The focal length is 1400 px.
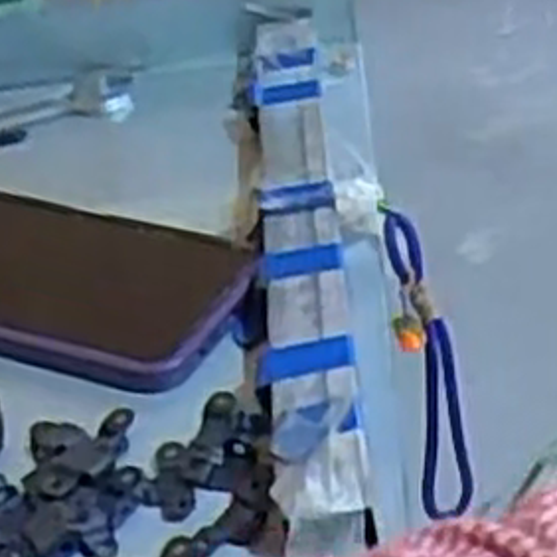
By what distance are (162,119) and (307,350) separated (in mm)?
226

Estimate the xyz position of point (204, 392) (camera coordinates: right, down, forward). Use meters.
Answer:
(-0.026, 0.040, 0.508)

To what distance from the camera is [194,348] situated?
0.528 metres

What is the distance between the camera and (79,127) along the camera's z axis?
68.6 centimetres

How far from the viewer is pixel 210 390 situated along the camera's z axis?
20.04 inches

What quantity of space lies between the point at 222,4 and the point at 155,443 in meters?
0.296

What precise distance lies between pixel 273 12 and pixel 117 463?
0.283 m

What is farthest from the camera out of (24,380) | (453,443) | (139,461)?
(453,443)

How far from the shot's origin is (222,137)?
65.2 cm

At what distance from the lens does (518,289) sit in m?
1.841

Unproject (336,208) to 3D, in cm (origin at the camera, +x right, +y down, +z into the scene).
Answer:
(2.3, -2.8, 55.8)

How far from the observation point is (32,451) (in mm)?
498

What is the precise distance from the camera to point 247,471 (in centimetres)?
47.8

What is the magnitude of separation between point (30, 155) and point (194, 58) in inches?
3.90

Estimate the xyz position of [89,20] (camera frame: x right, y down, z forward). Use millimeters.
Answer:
(-98, -134, 734)

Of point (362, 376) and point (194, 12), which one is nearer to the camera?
point (362, 376)

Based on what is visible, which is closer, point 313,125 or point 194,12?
point 313,125

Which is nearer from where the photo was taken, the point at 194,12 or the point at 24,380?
the point at 24,380

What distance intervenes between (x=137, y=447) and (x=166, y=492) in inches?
0.87

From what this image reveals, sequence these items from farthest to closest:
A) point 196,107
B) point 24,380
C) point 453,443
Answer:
1. point 196,107
2. point 453,443
3. point 24,380

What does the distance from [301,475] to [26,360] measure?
0.147 metres

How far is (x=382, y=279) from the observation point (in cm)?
57.2

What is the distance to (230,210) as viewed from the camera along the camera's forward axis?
59.1 cm
